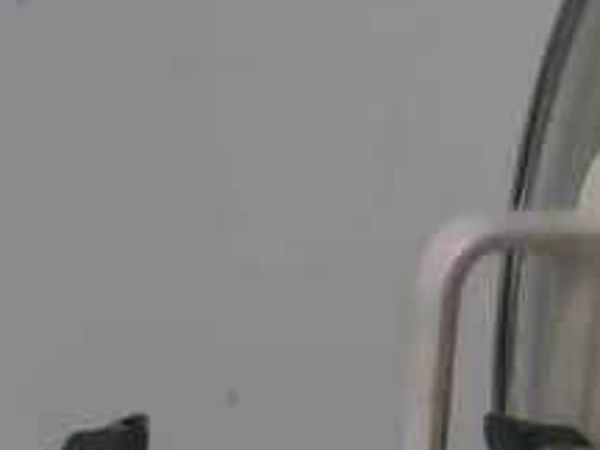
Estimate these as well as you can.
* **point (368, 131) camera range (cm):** 53.4
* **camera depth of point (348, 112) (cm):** 53.2
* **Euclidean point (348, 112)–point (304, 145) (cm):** 3.2
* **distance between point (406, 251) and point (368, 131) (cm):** 7.4
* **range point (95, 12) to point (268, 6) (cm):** 9.9
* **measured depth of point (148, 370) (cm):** 54.5
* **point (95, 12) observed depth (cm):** 52.0
